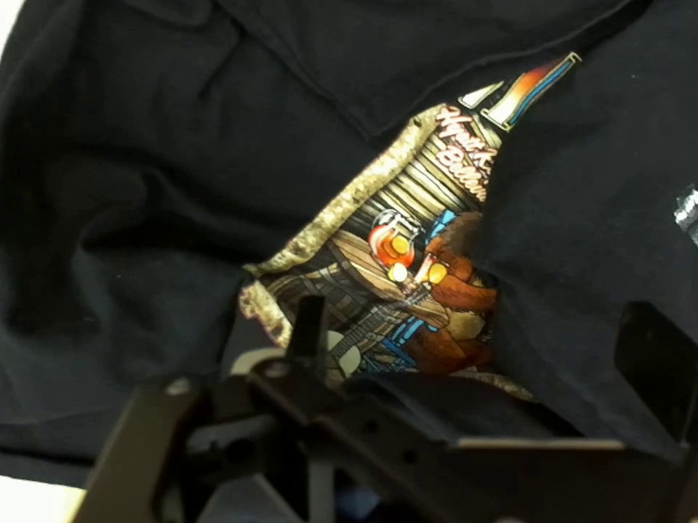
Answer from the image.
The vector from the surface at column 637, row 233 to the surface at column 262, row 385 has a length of 8.7 inches.
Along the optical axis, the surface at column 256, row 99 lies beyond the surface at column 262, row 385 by 5.5 inches.
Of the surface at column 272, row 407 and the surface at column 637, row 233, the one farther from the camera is the surface at column 637, row 233.
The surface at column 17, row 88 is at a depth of 8.5 inches.
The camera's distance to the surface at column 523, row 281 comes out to 9.9 inches.
